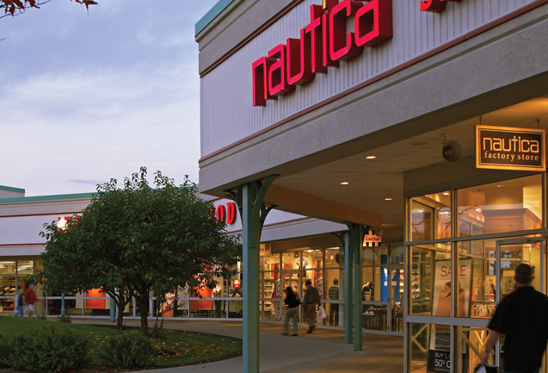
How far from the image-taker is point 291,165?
12587mm

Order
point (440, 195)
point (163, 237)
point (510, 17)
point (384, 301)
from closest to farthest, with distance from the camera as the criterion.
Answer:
point (510, 17) → point (440, 195) → point (163, 237) → point (384, 301)

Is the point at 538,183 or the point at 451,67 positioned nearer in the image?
the point at 451,67

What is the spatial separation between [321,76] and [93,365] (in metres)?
8.67

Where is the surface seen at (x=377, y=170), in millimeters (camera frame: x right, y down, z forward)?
(1812, -292, 14228)

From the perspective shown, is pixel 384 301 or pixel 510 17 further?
pixel 384 301

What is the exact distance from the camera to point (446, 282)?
13.6 meters

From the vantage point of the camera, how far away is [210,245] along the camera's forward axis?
69.3ft

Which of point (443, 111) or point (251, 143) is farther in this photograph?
point (251, 143)

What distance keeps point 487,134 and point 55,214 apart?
113 feet

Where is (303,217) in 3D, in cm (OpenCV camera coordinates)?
(102, 109, 2849)

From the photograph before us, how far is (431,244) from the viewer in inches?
552

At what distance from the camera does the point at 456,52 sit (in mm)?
8388

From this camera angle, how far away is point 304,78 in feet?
39.0

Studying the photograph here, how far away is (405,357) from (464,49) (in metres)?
7.60

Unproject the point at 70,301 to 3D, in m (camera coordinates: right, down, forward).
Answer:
(-10.45, 5.94, 40.96)

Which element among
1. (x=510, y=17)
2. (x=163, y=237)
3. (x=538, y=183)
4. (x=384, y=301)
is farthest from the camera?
(x=384, y=301)

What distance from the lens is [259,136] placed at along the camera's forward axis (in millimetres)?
13642

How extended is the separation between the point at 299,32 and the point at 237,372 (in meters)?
7.16

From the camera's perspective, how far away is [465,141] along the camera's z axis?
12.0 m

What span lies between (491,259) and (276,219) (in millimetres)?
18333

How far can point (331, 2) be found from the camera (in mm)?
11099

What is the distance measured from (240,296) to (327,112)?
1016 inches
